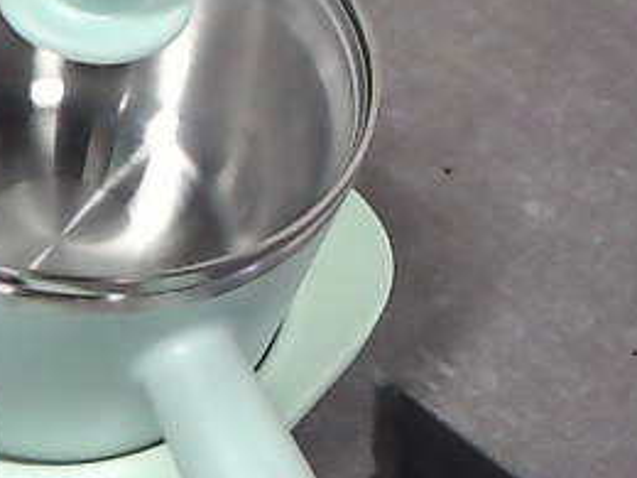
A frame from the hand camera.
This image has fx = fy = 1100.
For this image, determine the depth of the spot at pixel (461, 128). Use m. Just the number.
0.512
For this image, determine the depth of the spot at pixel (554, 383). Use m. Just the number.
0.442
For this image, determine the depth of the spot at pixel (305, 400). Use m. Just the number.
0.347
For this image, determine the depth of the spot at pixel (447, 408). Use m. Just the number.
0.422
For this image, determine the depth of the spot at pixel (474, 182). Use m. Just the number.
0.494
